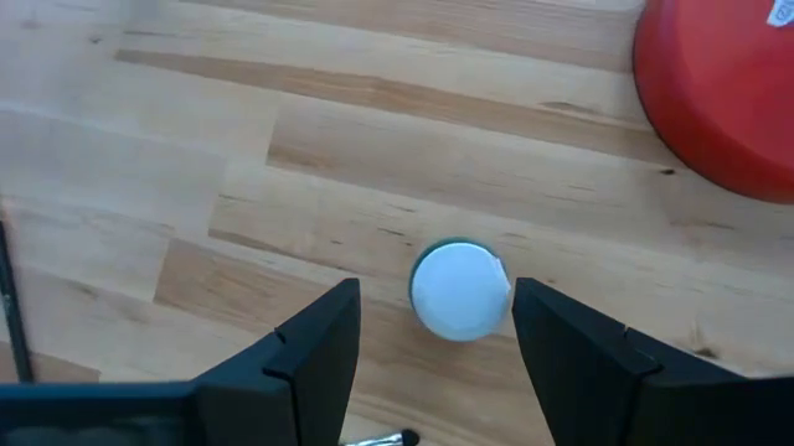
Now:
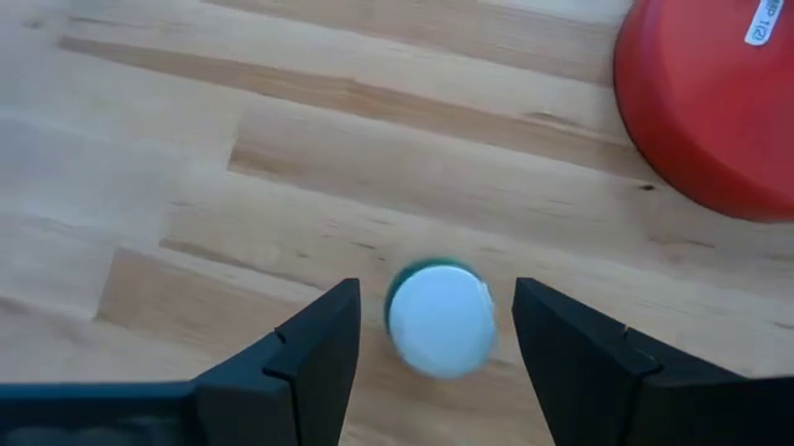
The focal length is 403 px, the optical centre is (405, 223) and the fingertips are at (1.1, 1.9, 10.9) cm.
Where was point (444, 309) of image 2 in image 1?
[462, 281]
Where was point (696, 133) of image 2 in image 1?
[715, 117]
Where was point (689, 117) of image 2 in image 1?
[707, 101]
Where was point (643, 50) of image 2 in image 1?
[662, 38]
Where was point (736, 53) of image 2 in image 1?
[757, 36]
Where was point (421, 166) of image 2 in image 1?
[443, 156]
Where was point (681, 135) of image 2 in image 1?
[700, 120]
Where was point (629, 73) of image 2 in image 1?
[649, 62]
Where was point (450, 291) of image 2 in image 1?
[467, 266]
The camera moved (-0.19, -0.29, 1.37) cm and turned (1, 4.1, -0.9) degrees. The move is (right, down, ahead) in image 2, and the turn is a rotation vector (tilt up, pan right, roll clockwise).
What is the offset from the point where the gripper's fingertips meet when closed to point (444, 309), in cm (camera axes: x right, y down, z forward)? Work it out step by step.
Match in image 1: (462, 281)
Lens distortion: small
Corrected for the turn = (462, 281) rotated by (-1, -4.1, 0.9) degrees = (432, 288)
Parallax in y = 288 − 309 = -21 px
Pixels from centre = 288 − 223 = 65 px
Depth = (focal length × move down − pixels from centre × move ahead) ÷ parallax = (403 × (-0.29) − 65 × 1.37) ÷ (-21) = (-116.87 − 89.05) ÷ (-21) = -205.92 ÷ (-21) = 9.8 cm
Right of the camera = (x − centre x) × depth ÷ focal length = (444 − 405) × 9.8 ÷ 403 = 0.9 cm
Down from the camera = (y − centre y) × depth ÷ focal length = (309 − 223) × 9.8 ÷ 403 = 2.1 cm
Offset = (right, down, depth) − fingertips = (0.9, 2.1, 9.8) − (1.1, 1.9, 10.9) = (-0.2, 0.2, -1.1) cm
If I closed now, would that point be between the fingertips? yes
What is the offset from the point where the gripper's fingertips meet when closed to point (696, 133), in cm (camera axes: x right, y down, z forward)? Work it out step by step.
Match in image 1: (715, 117)
Lens distortion: small
Corrected for the turn = (715, 117) rotated by (-1, -4.1, 0.9) degrees = (672, 134)
Parallax in x = 672 − 696 = -24 px
Pixels from centre = 672 − 405 = 267 px
Depth = (focal length × move right − pixels from centre × move ahead) ÷ parallax = (403 × (-0.19) − 267 × 1.37) ÷ (-24) = (-76.57 − 365.79) ÷ (-24) = -442.36 ÷ (-24) = 18.4 cm
Right of the camera ≈ 13.5 cm
Down from the camera ≈ -4.2 cm
Offset = (right, down, depth) − fingertips = (13.5, -4.2, 18.4) − (1.1, 1.9, 10.9) = (12.4, -6.1, 7.5) cm
If I closed now, would that point be between the fingertips? no
